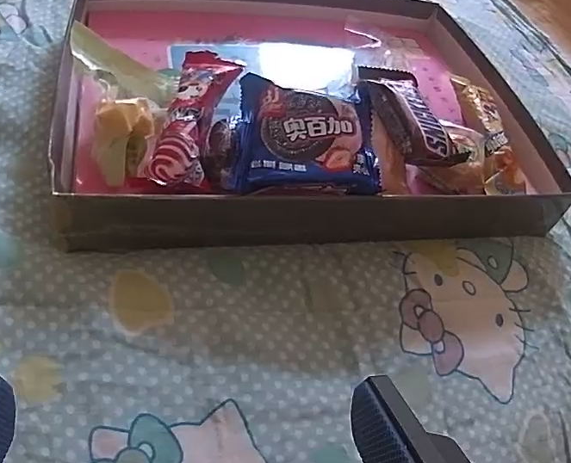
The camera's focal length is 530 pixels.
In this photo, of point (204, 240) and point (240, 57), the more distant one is point (240, 57).
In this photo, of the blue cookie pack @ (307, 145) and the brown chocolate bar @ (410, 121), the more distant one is the brown chocolate bar.
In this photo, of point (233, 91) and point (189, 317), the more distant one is point (233, 91).
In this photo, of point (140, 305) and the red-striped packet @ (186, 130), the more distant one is the red-striped packet @ (186, 130).
